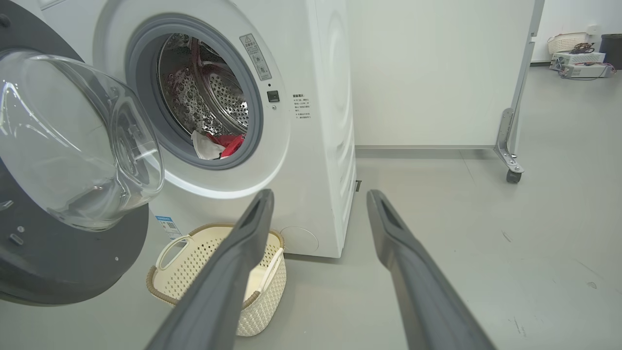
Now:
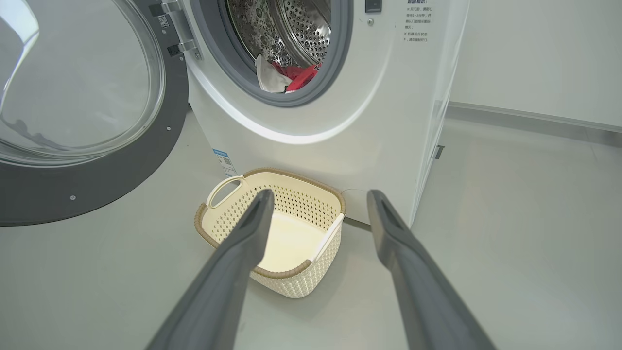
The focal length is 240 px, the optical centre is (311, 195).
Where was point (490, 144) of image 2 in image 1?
[395, 174]
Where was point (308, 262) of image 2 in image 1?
[257, 293]
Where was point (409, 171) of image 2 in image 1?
[327, 205]
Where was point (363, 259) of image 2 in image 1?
[309, 286]
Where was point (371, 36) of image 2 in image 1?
[276, 116]
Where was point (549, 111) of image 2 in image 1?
[429, 143]
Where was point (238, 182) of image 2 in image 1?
[183, 242]
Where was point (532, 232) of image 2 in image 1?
[433, 234]
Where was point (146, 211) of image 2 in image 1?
hidden
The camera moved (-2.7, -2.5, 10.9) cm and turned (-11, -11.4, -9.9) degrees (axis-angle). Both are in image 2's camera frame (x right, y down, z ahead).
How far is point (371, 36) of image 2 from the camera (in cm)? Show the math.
In image 1: (276, 116)
Lens distortion: small
With the camera's turn undone = (276, 116) rotated by (11, 11.4, 9.9) degrees = (342, 60)
Disparity in x = 342 - 371 = -29 px
Pixels from centre = 342 - 311 = 31 px
Depth = (focal length * move right - pixels from centre * move ahead) / disparity = (240 * (-2.7) - 31 * 10.9) / (-29) = (-648 - 337.9) / (-29) = -985.9 / (-29) = 34.0 cm
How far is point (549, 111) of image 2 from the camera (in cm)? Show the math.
In image 1: (429, 143)
Lens distortion: too large to triangulate
Estimated depth ≈ 74.2 cm
